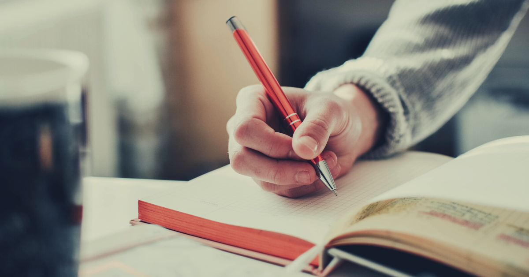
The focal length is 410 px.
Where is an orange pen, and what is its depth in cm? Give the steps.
Pixel: (277, 94)
Endpoints: (230, 18), (337, 194)
Size in pixels = √((337 - 230)² + (194 - 18)²) = 206 px
Physical size ≈ 14.4 cm
Depth = focal length × physical size / size in pixels = 410 × 14.4 / 206 = 28.7 cm
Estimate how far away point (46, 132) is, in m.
0.12
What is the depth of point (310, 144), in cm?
24.4
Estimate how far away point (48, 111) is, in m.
0.12
